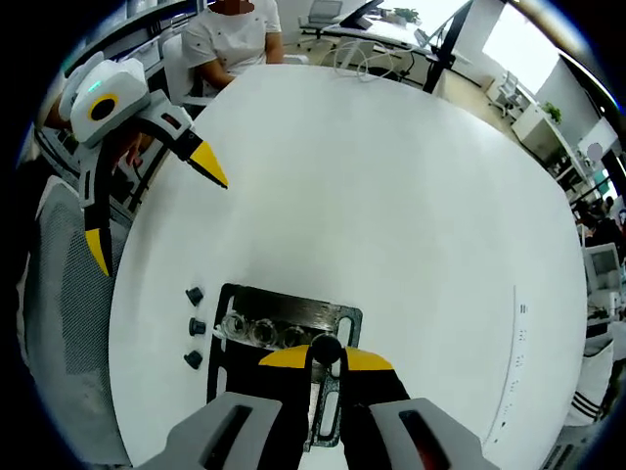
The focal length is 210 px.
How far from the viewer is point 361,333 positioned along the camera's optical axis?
0.183 m

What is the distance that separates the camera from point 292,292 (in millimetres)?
192

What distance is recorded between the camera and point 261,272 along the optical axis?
0.642 feet

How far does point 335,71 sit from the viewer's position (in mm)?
346

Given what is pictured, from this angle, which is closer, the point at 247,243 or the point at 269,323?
the point at 269,323

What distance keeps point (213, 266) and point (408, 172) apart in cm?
26.5

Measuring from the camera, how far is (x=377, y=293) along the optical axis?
19.7 centimetres

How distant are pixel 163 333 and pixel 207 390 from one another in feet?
0.257

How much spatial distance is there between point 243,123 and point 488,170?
443 mm

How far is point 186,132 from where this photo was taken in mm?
136

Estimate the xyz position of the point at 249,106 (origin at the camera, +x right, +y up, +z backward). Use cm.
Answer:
(-12.5, 24.4, -28.2)

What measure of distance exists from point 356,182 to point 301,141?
0.097m

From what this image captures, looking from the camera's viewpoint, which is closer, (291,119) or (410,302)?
(410,302)

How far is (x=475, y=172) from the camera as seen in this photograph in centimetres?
27.2

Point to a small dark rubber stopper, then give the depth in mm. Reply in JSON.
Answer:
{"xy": [329, 350], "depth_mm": 113}

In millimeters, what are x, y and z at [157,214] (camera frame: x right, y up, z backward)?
(-216, 43, -207)

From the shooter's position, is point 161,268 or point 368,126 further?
point 368,126

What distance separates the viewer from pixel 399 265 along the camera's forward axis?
0.681ft
